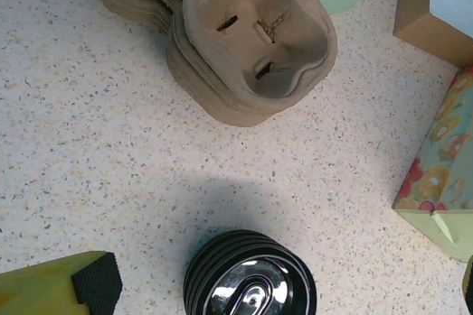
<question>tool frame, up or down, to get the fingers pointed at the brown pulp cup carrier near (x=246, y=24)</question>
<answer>Move the gripper up.</answer>
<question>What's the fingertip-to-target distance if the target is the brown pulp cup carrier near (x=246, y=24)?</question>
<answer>It measures 0.233 m.</answer>
